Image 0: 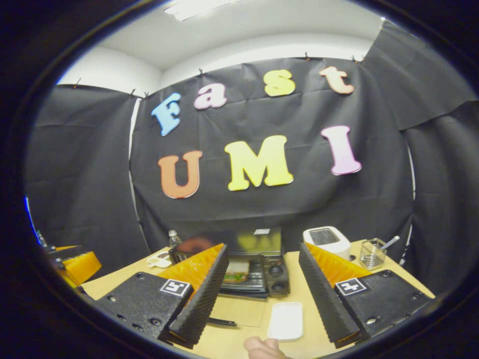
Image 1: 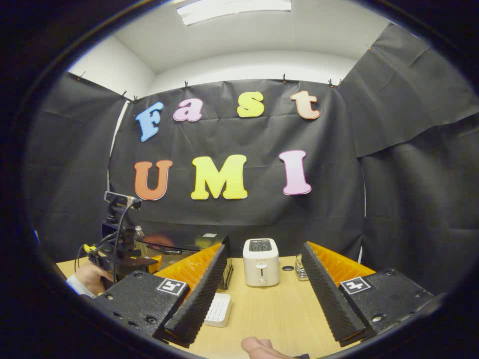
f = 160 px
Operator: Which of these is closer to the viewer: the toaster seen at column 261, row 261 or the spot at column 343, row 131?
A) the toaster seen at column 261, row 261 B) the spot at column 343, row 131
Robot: A
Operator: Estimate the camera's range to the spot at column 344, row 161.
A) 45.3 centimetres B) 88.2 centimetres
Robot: B
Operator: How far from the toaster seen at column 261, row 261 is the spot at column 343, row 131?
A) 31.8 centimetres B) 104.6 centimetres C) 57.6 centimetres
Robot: B
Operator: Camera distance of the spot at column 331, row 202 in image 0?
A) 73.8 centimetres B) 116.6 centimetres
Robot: A
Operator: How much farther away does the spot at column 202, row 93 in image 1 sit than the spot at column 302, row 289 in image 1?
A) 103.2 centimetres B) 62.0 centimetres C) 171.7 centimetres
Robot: B
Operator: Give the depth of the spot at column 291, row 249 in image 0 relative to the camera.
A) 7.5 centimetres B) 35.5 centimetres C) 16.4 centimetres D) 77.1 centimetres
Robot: D
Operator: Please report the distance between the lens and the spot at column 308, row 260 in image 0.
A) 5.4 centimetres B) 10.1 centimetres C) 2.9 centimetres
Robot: B
